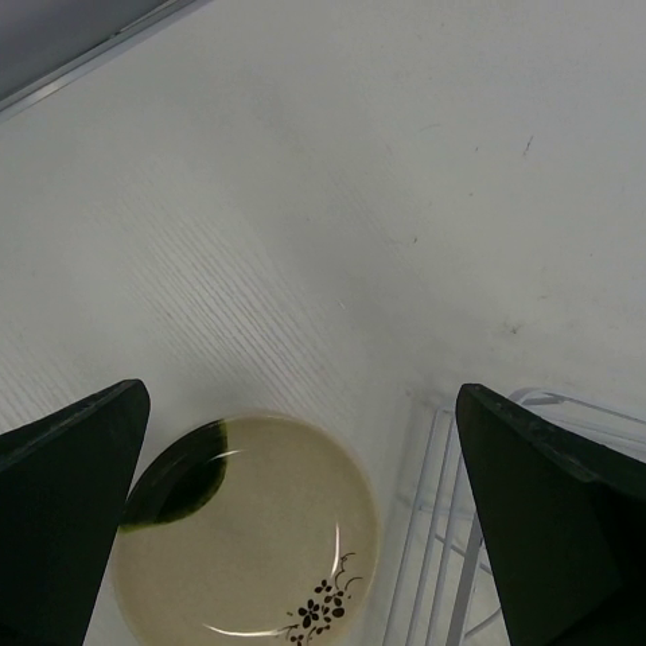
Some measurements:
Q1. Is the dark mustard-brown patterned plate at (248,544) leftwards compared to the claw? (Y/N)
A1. Y

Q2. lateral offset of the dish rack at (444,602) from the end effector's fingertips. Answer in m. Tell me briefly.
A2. My estimate is 0.085 m right.

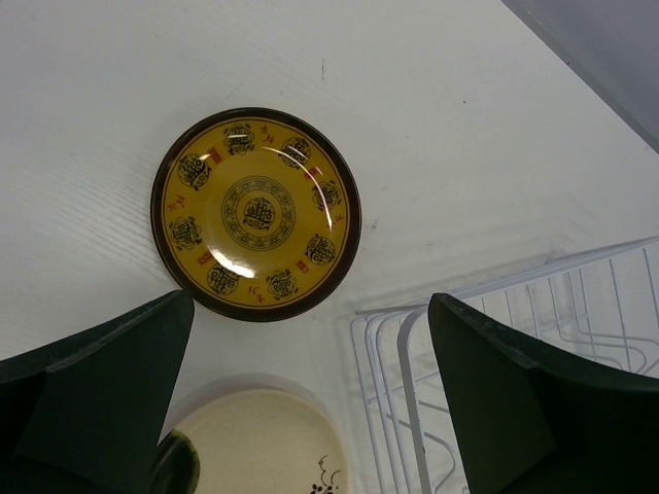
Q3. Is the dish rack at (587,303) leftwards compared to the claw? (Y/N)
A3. N

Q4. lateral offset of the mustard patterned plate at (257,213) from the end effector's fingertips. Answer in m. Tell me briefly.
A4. My estimate is 0.044 m left.

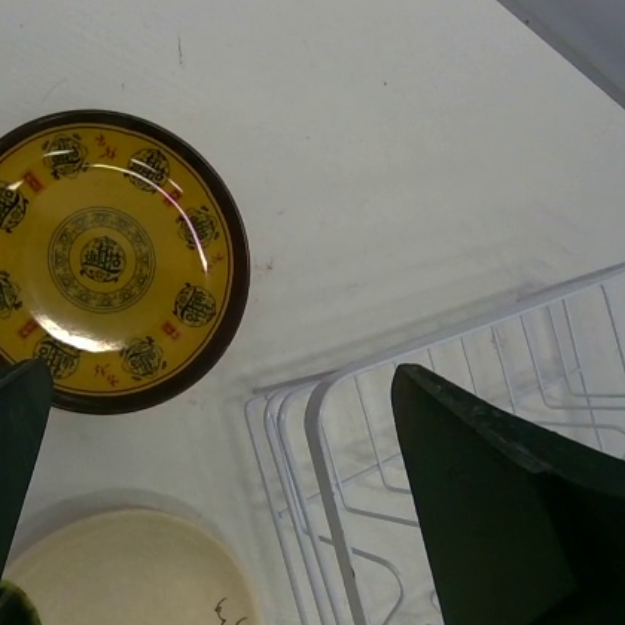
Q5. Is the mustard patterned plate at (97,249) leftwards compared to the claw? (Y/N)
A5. Y

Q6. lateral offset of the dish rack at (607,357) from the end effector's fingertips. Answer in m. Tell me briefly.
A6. My estimate is 0.301 m right.

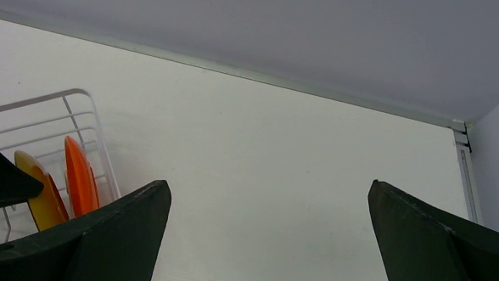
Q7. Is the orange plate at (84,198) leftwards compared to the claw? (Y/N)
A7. Y

